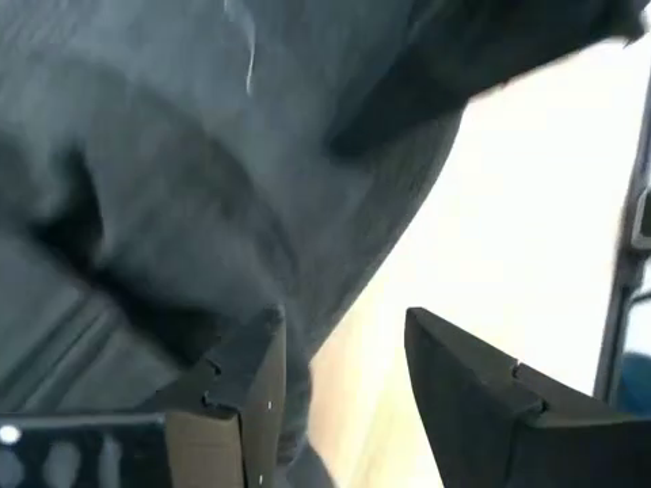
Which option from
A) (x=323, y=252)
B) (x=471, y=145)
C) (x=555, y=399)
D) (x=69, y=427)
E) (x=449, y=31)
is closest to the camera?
(x=69, y=427)

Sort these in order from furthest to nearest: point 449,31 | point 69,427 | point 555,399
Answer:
point 449,31 → point 555,399 → point 69,427

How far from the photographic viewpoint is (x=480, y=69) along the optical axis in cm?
13.6

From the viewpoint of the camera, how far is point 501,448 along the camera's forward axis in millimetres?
65

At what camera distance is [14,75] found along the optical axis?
0.494 feet

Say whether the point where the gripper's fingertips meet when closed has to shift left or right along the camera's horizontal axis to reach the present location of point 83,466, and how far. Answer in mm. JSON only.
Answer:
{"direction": "left", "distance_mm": 27}

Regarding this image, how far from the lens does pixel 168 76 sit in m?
0.180

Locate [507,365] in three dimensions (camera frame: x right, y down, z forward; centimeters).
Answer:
(3.1, 2.1, 7.6)

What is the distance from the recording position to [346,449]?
0.222 metres

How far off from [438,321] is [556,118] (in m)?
0.349

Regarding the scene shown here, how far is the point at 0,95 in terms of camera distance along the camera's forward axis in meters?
0.148

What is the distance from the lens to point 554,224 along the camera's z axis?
0.348 metres

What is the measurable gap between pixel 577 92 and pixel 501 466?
1.380 feet

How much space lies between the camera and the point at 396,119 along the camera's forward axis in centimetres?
15.8

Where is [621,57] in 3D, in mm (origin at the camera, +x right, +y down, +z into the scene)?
(296, -187, 446)

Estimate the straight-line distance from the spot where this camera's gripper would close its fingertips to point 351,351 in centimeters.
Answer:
13.0

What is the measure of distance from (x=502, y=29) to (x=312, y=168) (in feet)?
0.366

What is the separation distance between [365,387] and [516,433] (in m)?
0.181

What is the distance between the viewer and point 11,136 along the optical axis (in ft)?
0.486

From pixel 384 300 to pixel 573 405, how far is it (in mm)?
189

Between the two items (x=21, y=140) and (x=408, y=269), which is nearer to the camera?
(x=21, y=140)

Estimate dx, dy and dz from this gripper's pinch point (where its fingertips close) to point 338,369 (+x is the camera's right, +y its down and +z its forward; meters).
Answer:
(0.000, 0.045, 0.118)

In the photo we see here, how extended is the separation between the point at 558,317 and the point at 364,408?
18.5cm

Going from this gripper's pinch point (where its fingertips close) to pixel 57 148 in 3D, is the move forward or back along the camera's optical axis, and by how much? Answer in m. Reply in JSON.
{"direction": "forward", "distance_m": 0.043}

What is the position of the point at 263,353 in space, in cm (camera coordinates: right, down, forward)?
(-1.1, 1.9, 7.7)

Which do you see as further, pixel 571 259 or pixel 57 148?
pixel 571 259
